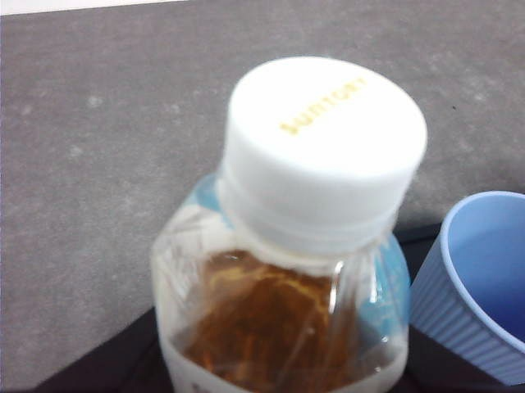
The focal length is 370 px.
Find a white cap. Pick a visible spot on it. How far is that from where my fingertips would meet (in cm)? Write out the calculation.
Where the fingertips would meet: at (271, 286), depth ≈ 12.3 cm
White cap: at (326, 137), depth ≈ 25.3 cm
Forward = object depth - fingertip depth = 25.3 - 12.3 = 13.0 cm
Right of the fingertips ≈ 3.8 cm
Down from the fingertips ≈ -7.1 cm
Distance = √(forward² + right² + down²) = √(13.0² + 3.8² + (-7.1)²) = 15.3 cm
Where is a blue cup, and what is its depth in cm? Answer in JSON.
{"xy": [480, 333], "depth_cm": 15.0}
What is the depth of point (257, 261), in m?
0.240
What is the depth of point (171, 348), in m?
0.092
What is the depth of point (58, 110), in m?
0.368
